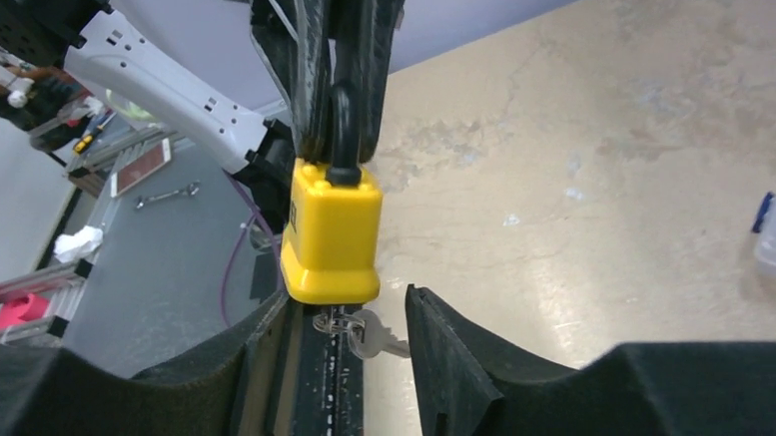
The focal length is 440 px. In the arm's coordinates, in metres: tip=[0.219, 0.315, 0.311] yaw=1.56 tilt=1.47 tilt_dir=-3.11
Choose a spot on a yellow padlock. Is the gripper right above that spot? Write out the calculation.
Yellow padlock: at (330, 235)
Going straight down, the gripper lands at: (353, 308)
Gap right in the image ≈ 0.009 m (as if seen from straight overhead; perspective puts the point's pixel left of the landing spot)
Gap up in the image ≈ 0.004 m
Image right, in the arm's axes = (cos(yaw), sin(yaw)) = (cos(1.56), sin(1.56)) = (0.011, 1.000)
Image up, in the arm's axes = (-sin(yaw), cos(yaw)) = (-1.000, 0.011)
Move = gap right × image right + gap up × image up = 0.009 × (0.011, 1.000) + 0.004 × (-1.000, 0.011) = (-0.004, 0.009) m
Goal = tip + move = (0.219, 0.315) + (-0.004, 0.009) = (0.215, 0.324) m
Length of the move = √((-0.004)² + 0.009²) = 0.010 m
Lined up (within 0.02 m)? 0.010 < 0.02, so yes
